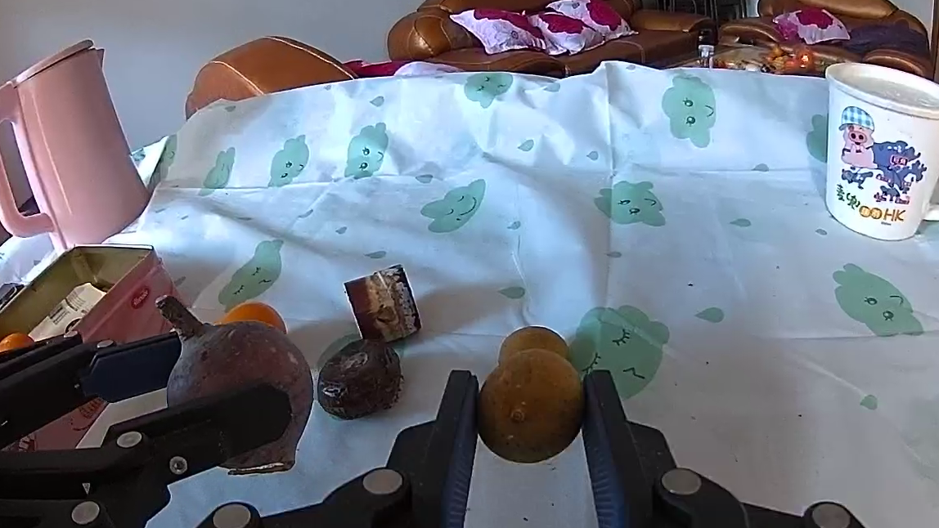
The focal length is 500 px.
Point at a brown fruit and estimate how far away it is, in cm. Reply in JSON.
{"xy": [530, 400], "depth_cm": 10.7}
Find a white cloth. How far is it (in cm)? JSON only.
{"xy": [734, 385], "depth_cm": 19.1}
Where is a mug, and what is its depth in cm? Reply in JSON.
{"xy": [894, 127], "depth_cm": 22.4}
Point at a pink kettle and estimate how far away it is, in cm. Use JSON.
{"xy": [103, 190], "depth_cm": 39.5}
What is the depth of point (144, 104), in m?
1.80
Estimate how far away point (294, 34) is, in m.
2.24
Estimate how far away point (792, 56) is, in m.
1.84
